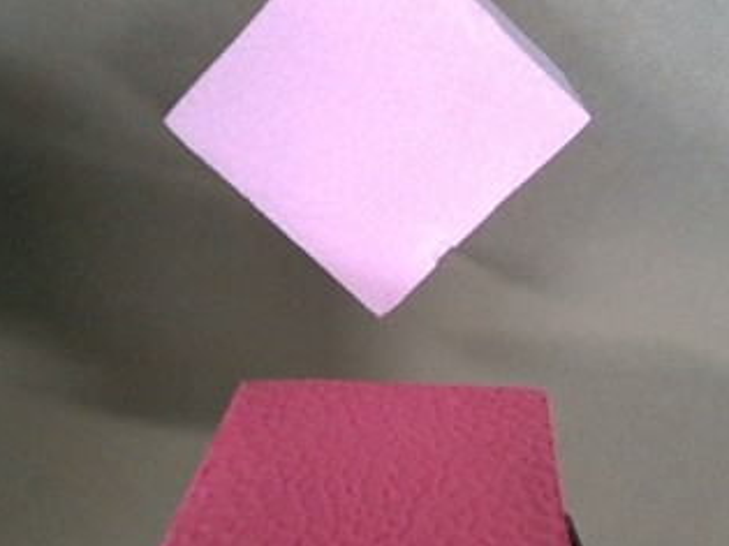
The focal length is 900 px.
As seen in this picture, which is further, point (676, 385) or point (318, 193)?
point (676, 385)

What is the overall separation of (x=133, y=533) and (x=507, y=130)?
0.192 metres

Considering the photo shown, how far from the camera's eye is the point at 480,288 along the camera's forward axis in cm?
24.6

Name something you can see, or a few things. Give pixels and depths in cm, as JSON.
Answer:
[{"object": "red block", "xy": [364, 533], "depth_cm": 13.2}, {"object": "pink block", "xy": [378, 107], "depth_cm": 17.1}]

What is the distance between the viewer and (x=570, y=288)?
0.796 ft

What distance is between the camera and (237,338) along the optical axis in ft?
0.862

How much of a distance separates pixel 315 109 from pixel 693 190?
11.1 cm

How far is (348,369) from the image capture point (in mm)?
261

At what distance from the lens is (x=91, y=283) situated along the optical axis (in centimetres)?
26.3

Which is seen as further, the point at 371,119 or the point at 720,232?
the point at 720,232

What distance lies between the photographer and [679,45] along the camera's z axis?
0.709 feet

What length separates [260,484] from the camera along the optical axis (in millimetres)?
145

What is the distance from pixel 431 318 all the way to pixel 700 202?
3.12 inches

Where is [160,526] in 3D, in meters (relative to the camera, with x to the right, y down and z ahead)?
(-0.063, 0.079, 0.290)

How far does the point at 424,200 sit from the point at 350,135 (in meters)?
0.019

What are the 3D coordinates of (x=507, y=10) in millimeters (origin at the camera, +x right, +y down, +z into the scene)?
(36, -66, 219)

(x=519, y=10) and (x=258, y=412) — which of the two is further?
(x=519, y=10)

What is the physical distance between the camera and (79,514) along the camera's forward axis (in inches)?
11.51
